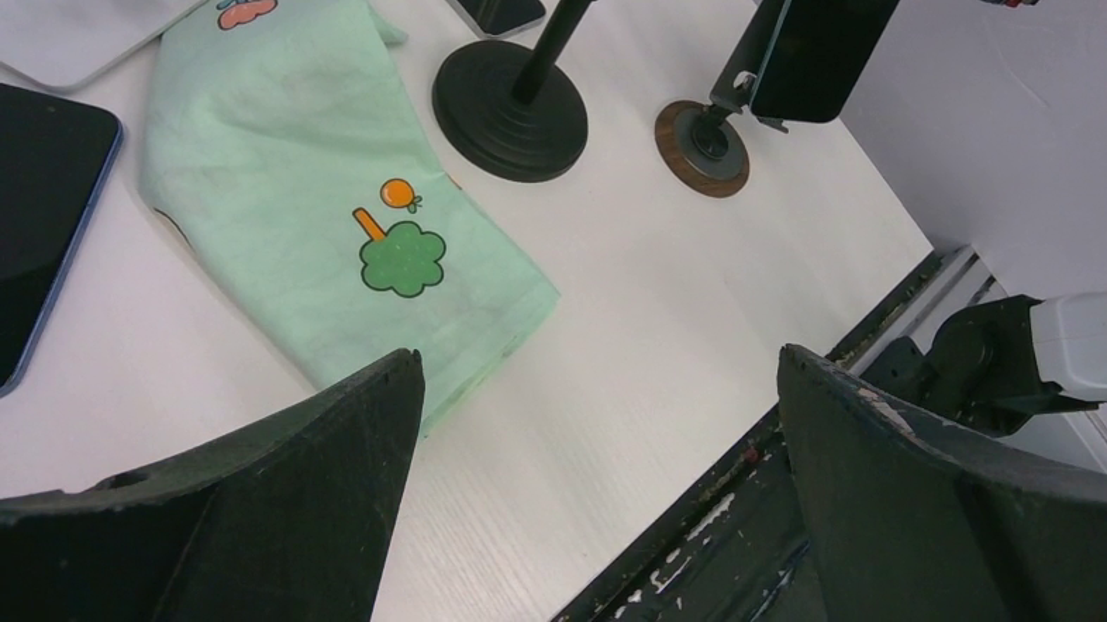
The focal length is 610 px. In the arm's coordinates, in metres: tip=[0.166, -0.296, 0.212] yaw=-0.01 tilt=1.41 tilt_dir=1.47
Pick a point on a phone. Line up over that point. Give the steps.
Phone: at (59, 135)
Spot straight below the gripper: (416, 495)
Error right in the picture ≈ -0.192 m
Error up in the picture ≈ 0.148 m
Picture right, in the arm's axes = (cos(yaw), sin(yaw)) = (cos(-0.01), sin(-0.01)) = (1.000, -0.010)
Picture up, in the arm's axes = (-sin(yaw), cos(yaw)) = (0.010, 1.000)
Move = error right × picture right + error up × picture up = -0.192 × (1.000, -0.010) + 0.148 × (0.010, 1.000) = (-0.191, 0.150) m
Target = tip + move = (0.166, -0.296) + (-0.191, 0.150) = (-0.025, -0.146) m
Length of the move = √((-0.191)² + 0.150²) = 0.243 m
Lined up to begin with (within 0.02 m)? 0.243 ≥ 0.02, so no
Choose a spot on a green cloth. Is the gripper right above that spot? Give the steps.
Green cloth: at (330, 224)
Spot straight below the gripper: (416, 495)
Error right in the picture ≈ -0.069 m
Error up in the picture ≈ 0.135 m
Picture right, in the arm's axes = (cos(yaw), sin(yaw)) = (cos(-0.01), sin(-0.01)) = (1.000, -0.010)
Picture up, in the arm's axes = (-sin(yaw), cos(yaw)) = (0.010, 1.000)
Move = error right × picture right + error up × picture up = -0.069 × (1.000, -0.010) + 0.135 × (0.010, 1.000) = (-0.068, 0.136) m
Target = tip + move = (0.166, -0.296) + (-0.068, 0.136) = (0.098, -0.160) m
Length of the move = √((-0.068)² + 0.136²) = 0.152 m
Lined up (within 0.02 m)? 0.152 ≥ 0.02, so no
